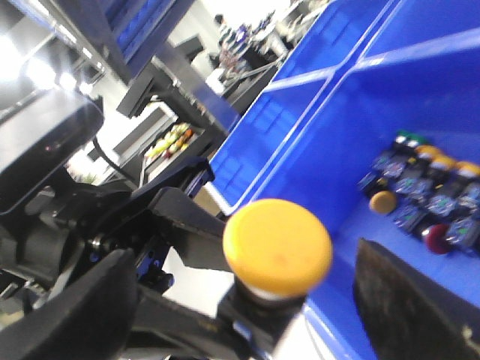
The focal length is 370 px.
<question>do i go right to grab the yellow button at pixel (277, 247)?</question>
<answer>yes</answer>
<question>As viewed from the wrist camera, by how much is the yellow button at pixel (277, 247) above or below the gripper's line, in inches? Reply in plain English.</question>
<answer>Roughly 0.1 inches up.</answer>
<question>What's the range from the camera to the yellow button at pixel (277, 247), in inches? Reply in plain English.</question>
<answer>Somewhere near 5.0 inches.</answer>
